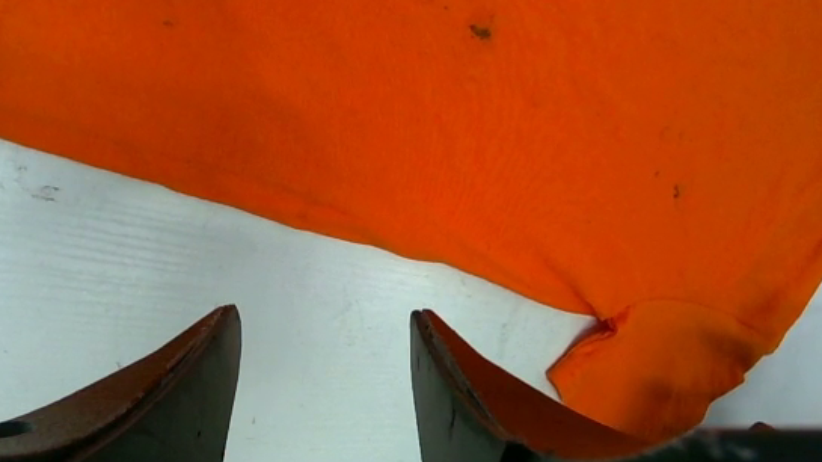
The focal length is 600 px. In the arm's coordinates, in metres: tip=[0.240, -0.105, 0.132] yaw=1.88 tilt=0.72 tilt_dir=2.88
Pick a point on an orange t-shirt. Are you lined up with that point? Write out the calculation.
Orange t-shirt: at (549, 89)
Going straight down, the gripper lands at: (218, 216)
Gap right in the picture: about 0.169 m
Gap up in the picture: about 0.051 m
Picture right, in the arm's axes = (cos(yaw), sin(yaw)) = (cos(1.88), sin(1.88)) = (-0.304, 0.953)
Picture up, in the arm's axes = (-sin(yaw), cos(yaw)) = (-0.953, -0.304)
Move = gap right * picture right + gap up * picture up = 0.169 * (-0.304, 0.953) + 0.051 * (-0.953, -0.304) = (-0.100, 0.146) m
Target = tip + move = (0.240, -0.105) + (-0.100, 0.146) = (0.140, 0.041) m
Distance to move = sqrt((-0.100)^2 + 0.146^2) = 0.177 m
Lined up (within 0.02 m)? 0.177 >= 0.02, so no
